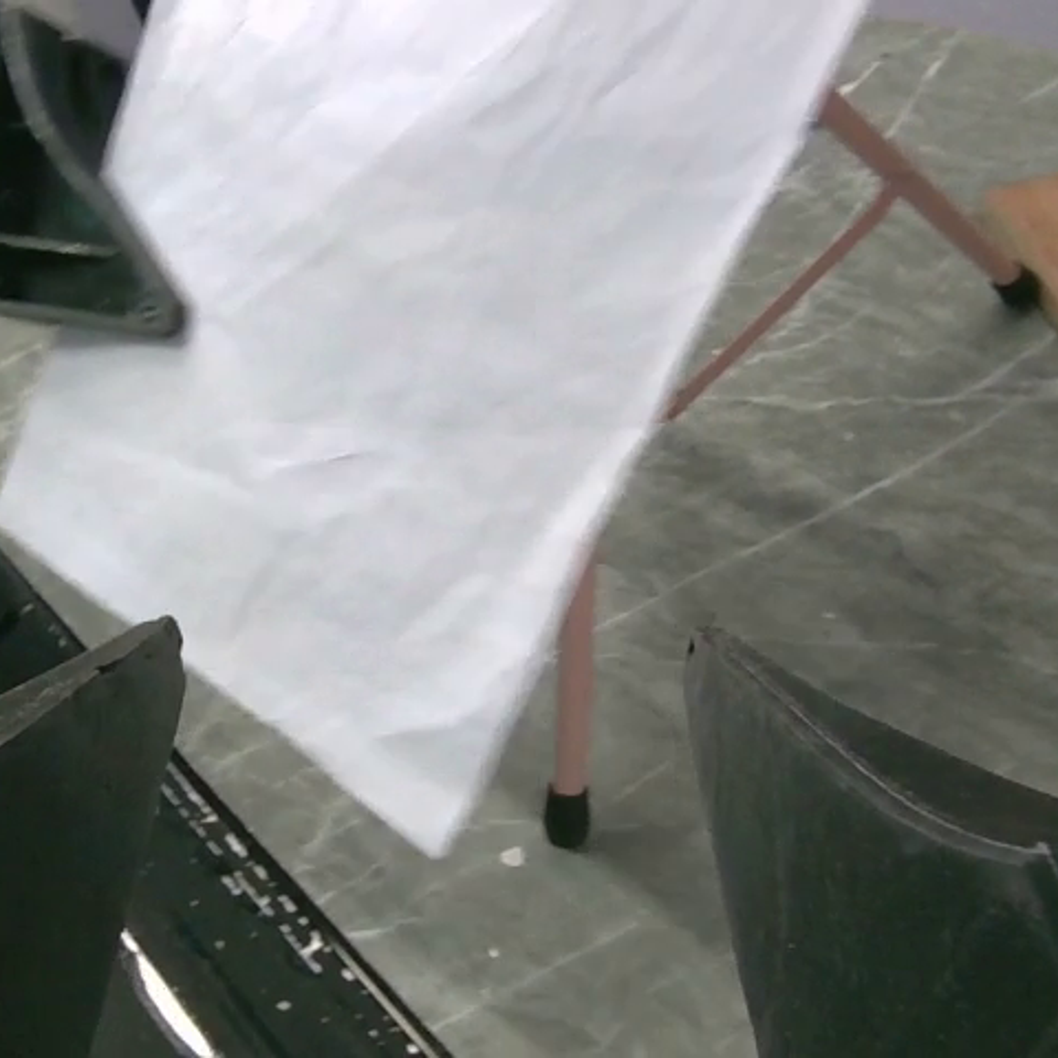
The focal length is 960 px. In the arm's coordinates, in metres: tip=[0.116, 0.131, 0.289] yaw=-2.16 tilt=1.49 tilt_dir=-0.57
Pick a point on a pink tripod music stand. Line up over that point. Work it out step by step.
Pink tripod music stand: pixel (911, 188)
Where the gripper would land: (630, 981)
Error right in the image: about 0.167 m
Error up in the image: about 0.303 m
Image right, in the arm's axes = (cos(yaw), sin(yaw)) = (cos(-2.16), sin(-2.16)) = (-0.556, -0.831)
Image up, in the arm's axes = (-sin(yaw), cos(yaw)) = (0.831, -0.556)
Move = error right * image right + error up * image up = 0.167 * (-0.556, -0.831) + 0.303 * (0.831, -0.556) = (0.159, -0.307) m
New position = tip + move = (0.116, 0.131) + (0.159, -0.307) = (0.275, -0.176) m
Distance to move = sqrt(0.159^2 + (-0.307)^2) = 0.346 m
Lined up before moving (within 0.02 m)? 0.346 >= 0.02, so no
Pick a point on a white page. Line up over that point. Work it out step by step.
White page: pixel (444, 186)
Where the gripper would land: (630, 981)
Error right in the image: about -0.008 m
Error up in the image: about 0.158 m
Image right, in the arm's axes = (cos(yaw), sin(yaw)) = (cos(-2.16), sin(-2.16)) = (-0.556, -0.831)
Image up, in the arm's axes = (-sin(yaw), cos(yaw)) = (0.831, -0.556)
Move = error right * image right + error up * image up = -0.008 * (-0.556, -0.831) + 0.158 * (0.831, -0.556) = (0.136, -0.081) m
New position = tip + move = (0.116, 0.131) + (0.136, -0.081) = (0.252, 0.050) m
Distance to move = sqrt(0.136^2 + (-0.081)^2) = 0.158 m
Lined up before moving (within 0.02 m)? 0.158 >= 0.02, so no
